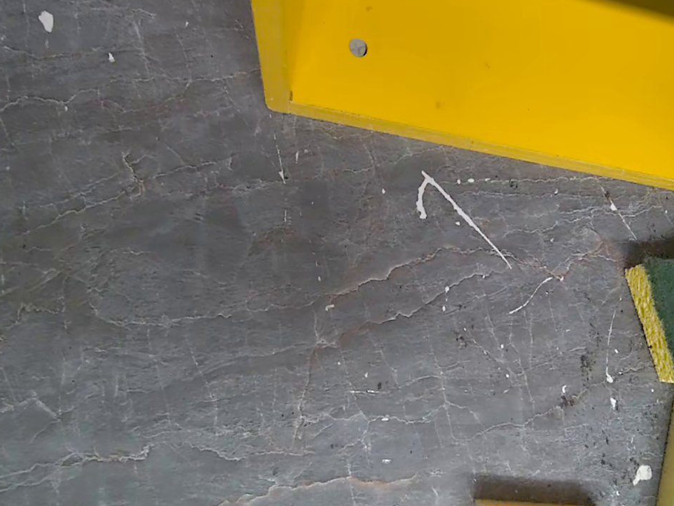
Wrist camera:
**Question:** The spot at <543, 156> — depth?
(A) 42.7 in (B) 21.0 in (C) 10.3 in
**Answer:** C

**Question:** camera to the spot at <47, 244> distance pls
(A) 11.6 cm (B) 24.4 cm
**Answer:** B

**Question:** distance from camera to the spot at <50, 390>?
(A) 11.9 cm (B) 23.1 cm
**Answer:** B

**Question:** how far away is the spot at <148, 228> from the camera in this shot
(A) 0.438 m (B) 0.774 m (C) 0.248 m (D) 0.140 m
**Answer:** C

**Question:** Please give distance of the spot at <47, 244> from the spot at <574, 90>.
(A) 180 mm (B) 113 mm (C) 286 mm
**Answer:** C

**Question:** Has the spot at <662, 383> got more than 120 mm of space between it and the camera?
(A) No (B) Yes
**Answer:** B

